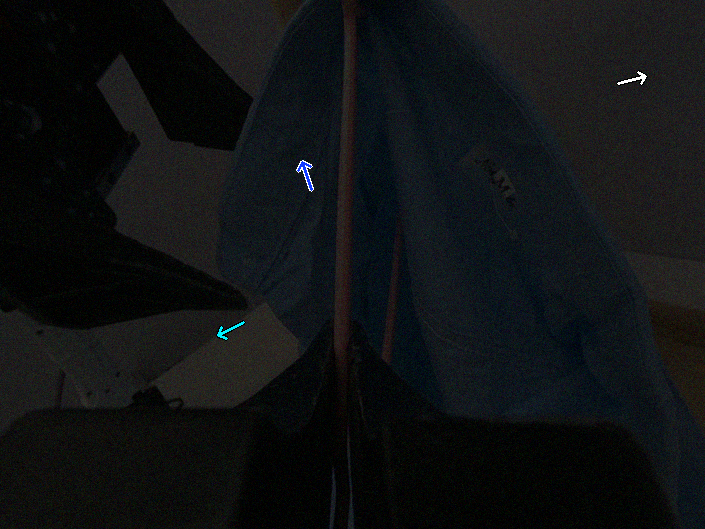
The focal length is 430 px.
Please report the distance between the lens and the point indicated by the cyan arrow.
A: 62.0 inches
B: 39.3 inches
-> B: 39.3 inches
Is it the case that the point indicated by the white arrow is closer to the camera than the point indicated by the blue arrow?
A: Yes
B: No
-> B: No
